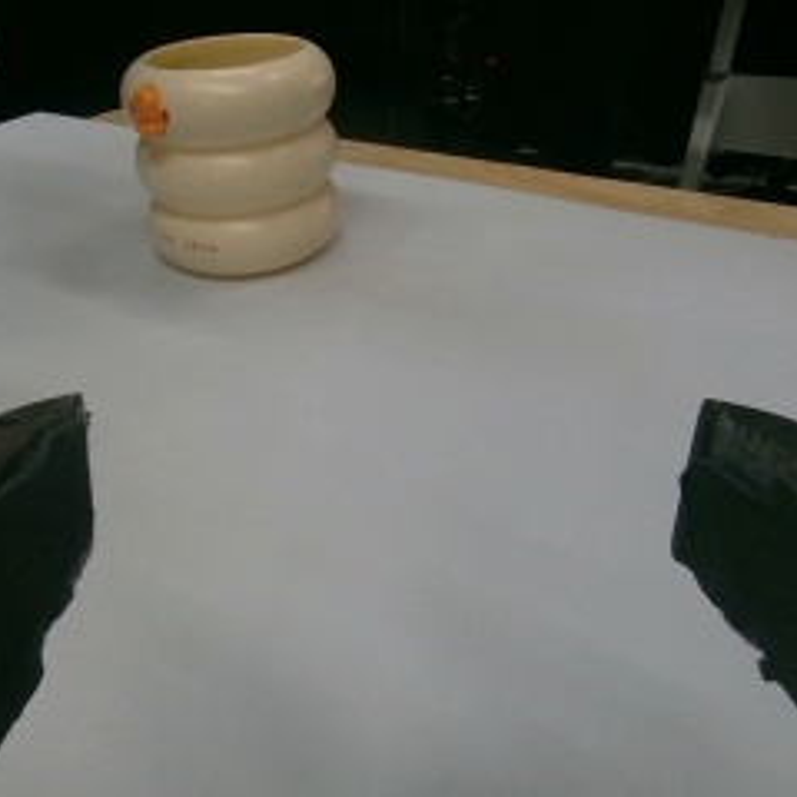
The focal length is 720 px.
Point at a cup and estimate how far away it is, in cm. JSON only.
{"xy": [227, 94], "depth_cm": 31.1}
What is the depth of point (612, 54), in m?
1.535
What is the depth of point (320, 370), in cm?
29.8
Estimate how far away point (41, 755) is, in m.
0.175
